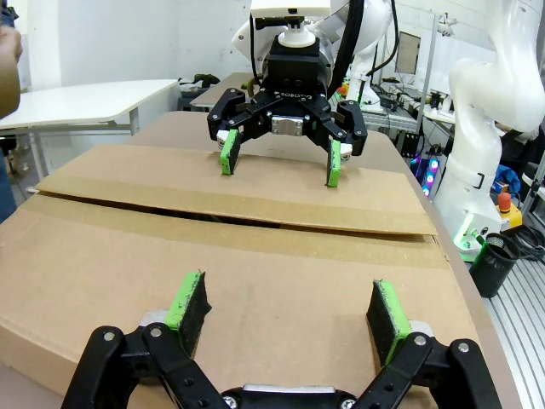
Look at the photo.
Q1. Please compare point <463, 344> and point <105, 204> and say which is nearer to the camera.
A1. point <463, 344>

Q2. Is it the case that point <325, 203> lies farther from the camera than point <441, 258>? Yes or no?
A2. yes

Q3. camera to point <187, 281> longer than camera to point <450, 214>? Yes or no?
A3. no

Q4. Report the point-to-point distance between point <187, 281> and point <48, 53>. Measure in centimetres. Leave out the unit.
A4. 175.3

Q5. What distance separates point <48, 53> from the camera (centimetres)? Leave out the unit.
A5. 116.3

